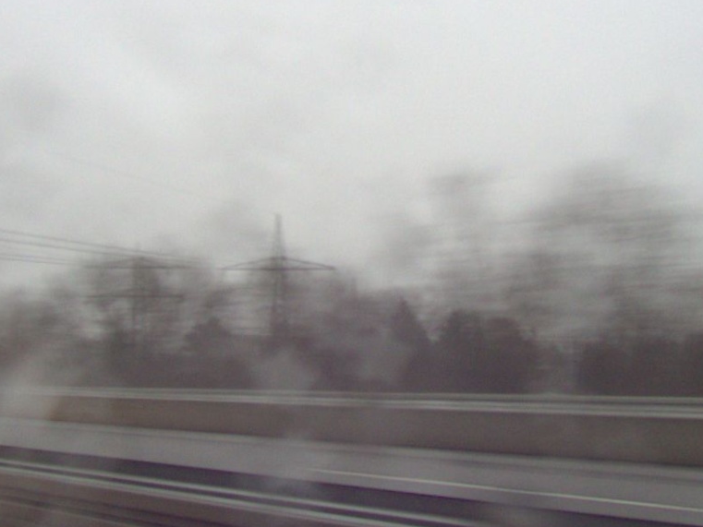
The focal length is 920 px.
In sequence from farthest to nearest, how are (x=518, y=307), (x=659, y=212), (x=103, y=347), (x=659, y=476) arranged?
(x=103, y=347) → (x=518, y=307) → (x=659, y=212) → (x=659, y=476)

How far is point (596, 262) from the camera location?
22646mm

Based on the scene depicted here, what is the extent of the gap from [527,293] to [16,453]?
17.1m

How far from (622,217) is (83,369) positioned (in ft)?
72.9

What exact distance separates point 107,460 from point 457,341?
38.1 feet

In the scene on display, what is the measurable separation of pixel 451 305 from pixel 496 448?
21.4m

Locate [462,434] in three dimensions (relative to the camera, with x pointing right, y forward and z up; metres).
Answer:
(0.47, 3.89, -0.71)

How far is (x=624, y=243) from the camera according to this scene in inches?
864

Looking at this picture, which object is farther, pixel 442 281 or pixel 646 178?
pixel 442 281

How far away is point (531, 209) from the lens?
23.2 meters

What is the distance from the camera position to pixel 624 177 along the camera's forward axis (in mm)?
22244

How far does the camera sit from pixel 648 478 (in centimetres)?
340

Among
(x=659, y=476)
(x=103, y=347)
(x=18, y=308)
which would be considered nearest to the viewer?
(x=659, y=476)

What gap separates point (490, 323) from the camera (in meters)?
23.8

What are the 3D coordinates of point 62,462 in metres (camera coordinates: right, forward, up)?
(-4.54, 14.26, -3.06)

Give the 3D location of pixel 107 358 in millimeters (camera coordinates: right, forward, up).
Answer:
(-9791, 36754, -3752)

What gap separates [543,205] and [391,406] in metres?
19.4

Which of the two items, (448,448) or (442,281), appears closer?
(448,448)

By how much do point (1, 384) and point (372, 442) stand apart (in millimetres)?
32593

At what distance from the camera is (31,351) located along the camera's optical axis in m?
38.9

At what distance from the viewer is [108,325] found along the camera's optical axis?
3715cm

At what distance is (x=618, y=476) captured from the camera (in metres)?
3.46

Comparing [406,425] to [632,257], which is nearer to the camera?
[406,425]
